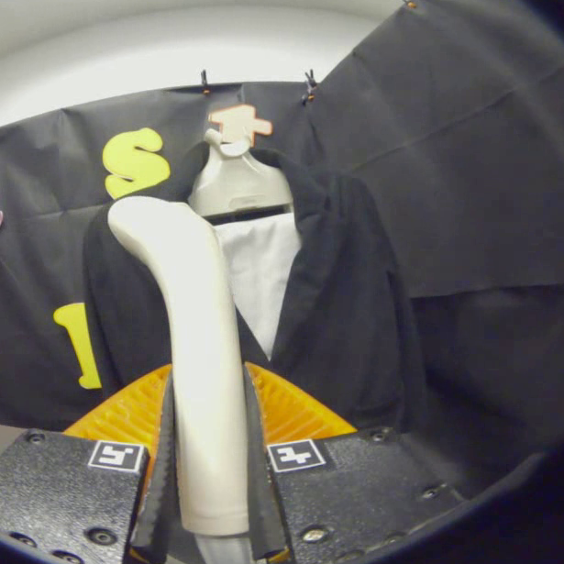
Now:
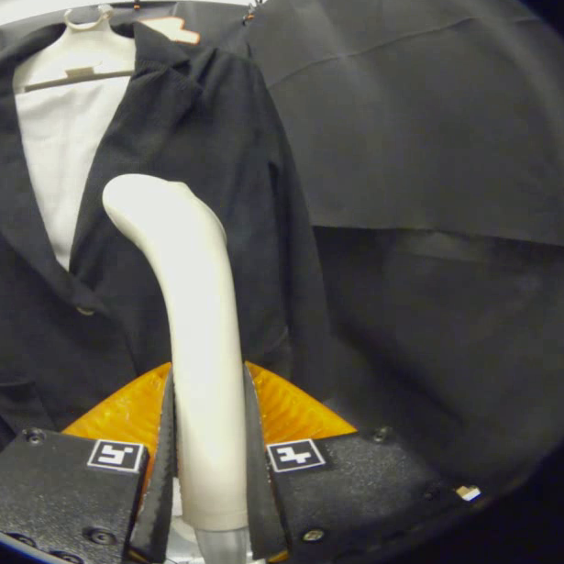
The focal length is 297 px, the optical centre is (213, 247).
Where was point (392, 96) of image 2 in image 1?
[449, 182]
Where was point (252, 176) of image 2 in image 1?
[382, 285]
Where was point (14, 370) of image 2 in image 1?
hidden
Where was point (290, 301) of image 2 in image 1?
[403, 358]
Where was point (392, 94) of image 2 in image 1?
[449, 180]
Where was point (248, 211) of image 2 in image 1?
[381, 308]
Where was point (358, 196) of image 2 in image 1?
[432, 268]
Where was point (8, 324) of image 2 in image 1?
hidden
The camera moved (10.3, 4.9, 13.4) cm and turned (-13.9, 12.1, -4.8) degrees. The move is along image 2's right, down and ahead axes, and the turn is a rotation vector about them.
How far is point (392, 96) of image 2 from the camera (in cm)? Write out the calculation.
In image 1: (449, 182)
Lens distortion: too large to triangulate
Depth by eye: about 33.7 cm
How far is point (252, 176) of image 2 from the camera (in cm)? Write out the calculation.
In image 1: (382, 285)
Lens distortion: too large to triangulate
Depth by eye: about 22.8 cm
